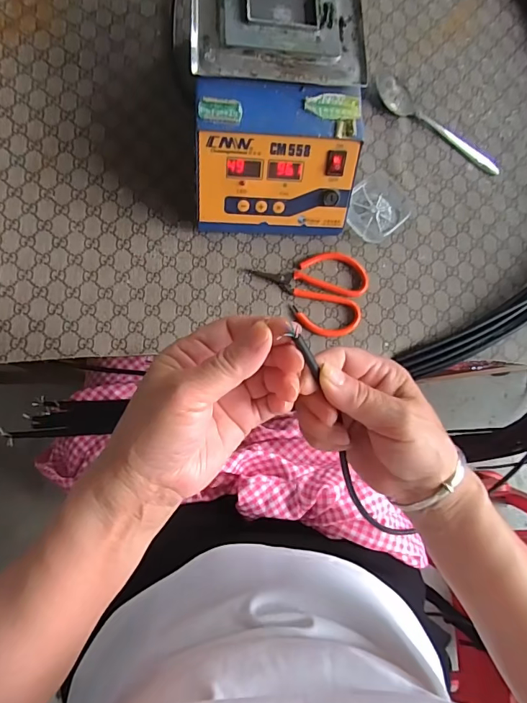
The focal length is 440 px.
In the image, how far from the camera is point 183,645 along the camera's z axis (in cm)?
28.8

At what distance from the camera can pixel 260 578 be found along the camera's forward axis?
1.078ft

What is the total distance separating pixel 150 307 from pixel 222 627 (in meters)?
0.26

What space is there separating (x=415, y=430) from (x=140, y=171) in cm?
33.3

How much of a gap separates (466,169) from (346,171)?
0.16m

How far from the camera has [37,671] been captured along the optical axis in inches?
8.79

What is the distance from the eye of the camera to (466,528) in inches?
10.48

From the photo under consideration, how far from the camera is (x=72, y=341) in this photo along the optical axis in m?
0.38

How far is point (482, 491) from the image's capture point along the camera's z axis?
26.7 cm

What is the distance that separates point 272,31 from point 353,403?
0.964 ft

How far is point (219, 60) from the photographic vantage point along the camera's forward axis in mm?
338

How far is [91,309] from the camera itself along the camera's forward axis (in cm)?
38.9

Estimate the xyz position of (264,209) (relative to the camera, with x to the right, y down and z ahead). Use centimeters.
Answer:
(0.1, -12.3, 38.5)

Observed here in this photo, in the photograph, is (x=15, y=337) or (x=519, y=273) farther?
(x=519, y=273)

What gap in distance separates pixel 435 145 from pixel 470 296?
15.9 cm

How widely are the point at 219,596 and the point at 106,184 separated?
1.176 feet

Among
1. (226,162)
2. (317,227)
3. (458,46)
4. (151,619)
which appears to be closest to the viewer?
(151,619)

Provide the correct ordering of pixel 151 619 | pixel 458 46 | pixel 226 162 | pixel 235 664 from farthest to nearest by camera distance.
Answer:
pixel 458 46
pixel 226 162
pixel 151 619
pixel 235 664

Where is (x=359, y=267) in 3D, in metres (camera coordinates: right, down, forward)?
(0.092, -0.080, 0.422)

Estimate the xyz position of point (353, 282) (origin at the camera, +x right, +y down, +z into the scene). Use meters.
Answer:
(0.086, -0.066, 0.422)

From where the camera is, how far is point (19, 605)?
0.22 m

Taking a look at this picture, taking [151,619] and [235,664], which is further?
[151,619]

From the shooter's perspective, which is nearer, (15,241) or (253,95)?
(253,95)
